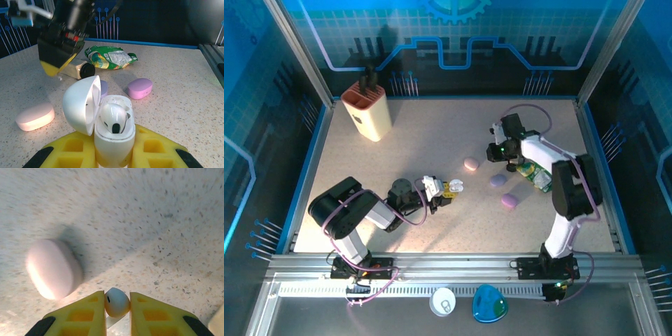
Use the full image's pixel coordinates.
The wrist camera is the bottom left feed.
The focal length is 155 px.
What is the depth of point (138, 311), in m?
0.067
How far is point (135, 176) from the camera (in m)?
0.143
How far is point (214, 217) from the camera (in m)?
0.126
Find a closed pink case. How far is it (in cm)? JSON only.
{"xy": [54, 268], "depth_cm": 13.7}
